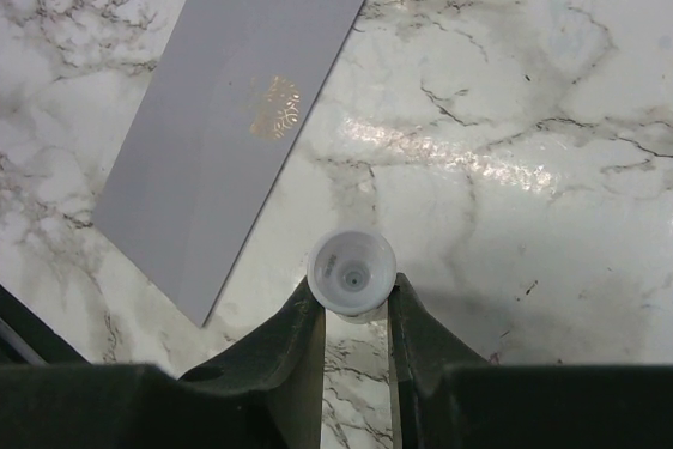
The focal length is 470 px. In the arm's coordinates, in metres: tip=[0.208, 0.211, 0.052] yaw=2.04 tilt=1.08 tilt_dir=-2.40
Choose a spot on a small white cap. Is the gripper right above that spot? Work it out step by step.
Small white cap: at (352, 262)
Where the gripper would land: (408, 286)
Error right in the picture ~ 0.016 m (as if seen from straight overhead; perspective puts the point's pixel left of the landing spot)
Error up in the picture ~ 0.004 m
Picture right, in the arm's axes = (cos(yaw), sin(yaw)) = (cos(2.04), sin(2.04)) = (-0.452, 0.892)
Picture up, in the arm's axes = (-sin(yaw), cos(yaw)) = (-0.892, -0.452)
Move = error right * picture right + error up * picture up = 0.016 * (-0.452, 0.892) + 0.004 * (-0.892, -0.452) = (-0.011, 0.012) m
Goal = tip + move = (0.208, 0.211) + (-0.011, 0.012) = (0.197, 0.223) m
Distance to move = sqrt((-0.011)**2 + 0.012**2) = 0.016 m
Lined up (within 0.02 m)? 0.016 < 0.02, so yes
